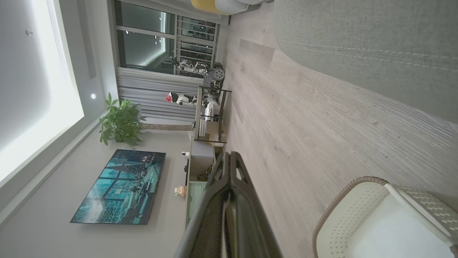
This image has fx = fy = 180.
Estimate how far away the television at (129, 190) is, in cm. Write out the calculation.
Real size ≈ 78.3 cm
Edges: (95, 181), (154, 197)
Apparent size = √((154 - 95)² + (197 - 181)²) = 61 px
Distance = focal length × real size / apparent size = 180 × 78.3 / 61 = 231.0 cm
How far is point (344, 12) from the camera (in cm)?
24.7
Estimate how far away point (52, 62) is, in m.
2.754
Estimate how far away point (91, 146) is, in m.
2.905
